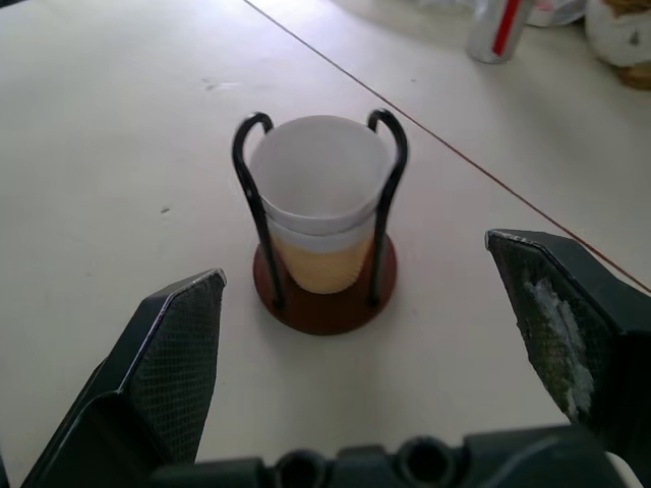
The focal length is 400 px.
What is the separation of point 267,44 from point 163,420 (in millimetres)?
440

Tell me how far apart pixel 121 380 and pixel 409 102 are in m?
0.374

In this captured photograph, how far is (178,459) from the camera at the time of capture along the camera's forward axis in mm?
67

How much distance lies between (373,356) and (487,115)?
0.259m

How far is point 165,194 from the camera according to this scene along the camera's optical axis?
1.014 feet

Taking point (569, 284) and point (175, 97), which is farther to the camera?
point (175, 97)

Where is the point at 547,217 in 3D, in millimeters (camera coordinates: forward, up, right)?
(314, 21, 179)

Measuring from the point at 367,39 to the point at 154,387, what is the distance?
452mm

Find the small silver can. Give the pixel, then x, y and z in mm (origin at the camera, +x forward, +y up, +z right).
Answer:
(493, 29), at (395, 213, 173)

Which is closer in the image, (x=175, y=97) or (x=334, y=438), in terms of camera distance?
(x=334, y=438)

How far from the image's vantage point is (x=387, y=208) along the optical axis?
0.196 meters

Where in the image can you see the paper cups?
(322, 193)

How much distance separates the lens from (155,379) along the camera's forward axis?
0.067 m

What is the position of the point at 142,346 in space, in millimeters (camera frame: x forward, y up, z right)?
(66, -17, -30)

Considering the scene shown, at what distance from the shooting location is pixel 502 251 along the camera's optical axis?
9.5cm

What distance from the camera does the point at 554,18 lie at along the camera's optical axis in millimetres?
445

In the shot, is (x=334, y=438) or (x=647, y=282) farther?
(x=647, y=282)

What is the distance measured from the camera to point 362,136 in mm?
208

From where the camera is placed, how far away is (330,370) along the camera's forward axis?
0.241 meters
